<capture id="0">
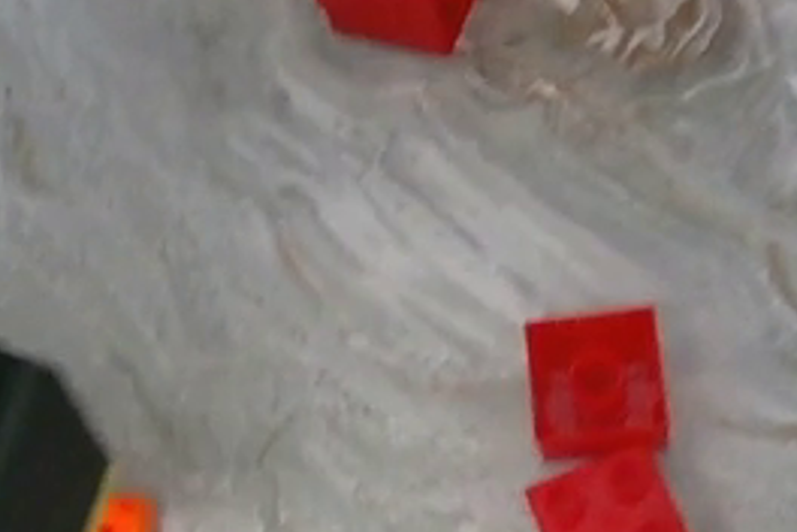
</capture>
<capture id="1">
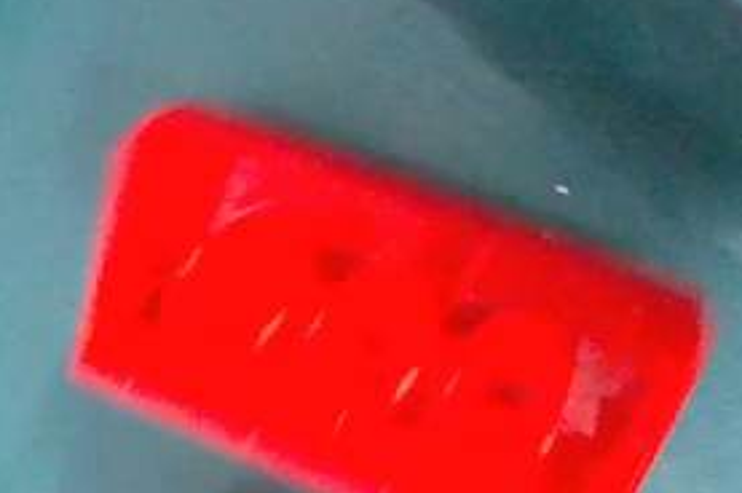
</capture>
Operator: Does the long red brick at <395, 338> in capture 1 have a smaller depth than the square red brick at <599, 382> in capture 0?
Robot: Yep
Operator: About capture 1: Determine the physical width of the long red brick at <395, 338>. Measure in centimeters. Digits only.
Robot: 3.3
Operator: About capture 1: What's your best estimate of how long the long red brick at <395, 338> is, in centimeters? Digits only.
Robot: 6.4
